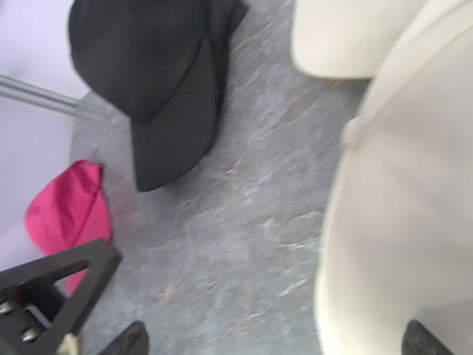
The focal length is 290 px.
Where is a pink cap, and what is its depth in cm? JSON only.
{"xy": [67, 213], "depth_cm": 45.4}
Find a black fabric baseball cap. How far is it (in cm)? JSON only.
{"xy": [156, 14], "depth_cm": 26.6}
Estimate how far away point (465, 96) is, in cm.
9.5
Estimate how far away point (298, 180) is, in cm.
23.7
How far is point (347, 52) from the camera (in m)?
0.21
